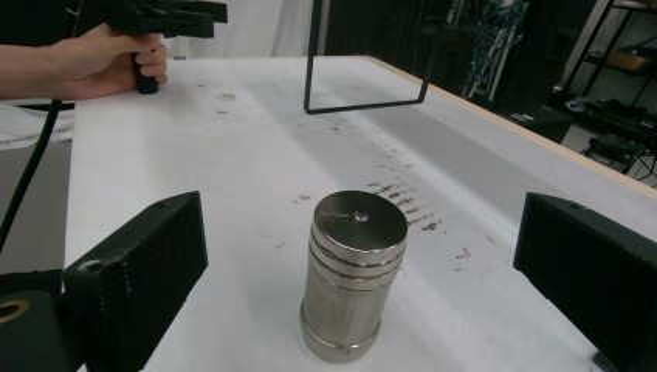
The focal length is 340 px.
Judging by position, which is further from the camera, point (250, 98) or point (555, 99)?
point (555, 99)

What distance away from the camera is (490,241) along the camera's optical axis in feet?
0.864

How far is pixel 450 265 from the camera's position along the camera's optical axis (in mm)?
235

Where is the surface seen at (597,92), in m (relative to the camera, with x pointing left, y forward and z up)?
(-2.200, 2.730, 0.759)

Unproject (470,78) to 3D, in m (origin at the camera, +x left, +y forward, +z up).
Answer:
(-0.932, 2.202, 0.701)

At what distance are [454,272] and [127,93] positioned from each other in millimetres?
421

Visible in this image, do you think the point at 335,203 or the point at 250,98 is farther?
the point at 250,98

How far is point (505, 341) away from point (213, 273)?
17.6 cm

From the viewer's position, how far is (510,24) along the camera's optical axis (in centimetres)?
208.3

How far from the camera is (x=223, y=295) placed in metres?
0.194

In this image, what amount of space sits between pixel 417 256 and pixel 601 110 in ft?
9.846

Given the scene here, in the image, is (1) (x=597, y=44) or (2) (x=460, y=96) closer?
(2) (x=460, y=96)

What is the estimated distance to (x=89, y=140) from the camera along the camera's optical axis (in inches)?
12.47

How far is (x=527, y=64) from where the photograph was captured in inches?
84.38

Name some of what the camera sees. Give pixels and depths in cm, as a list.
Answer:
- upright metal canister (352, 275): 13.2 cm

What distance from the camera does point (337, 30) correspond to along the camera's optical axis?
198.3cm

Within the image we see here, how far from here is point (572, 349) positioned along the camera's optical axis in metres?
0.191

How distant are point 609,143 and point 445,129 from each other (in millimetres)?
1333
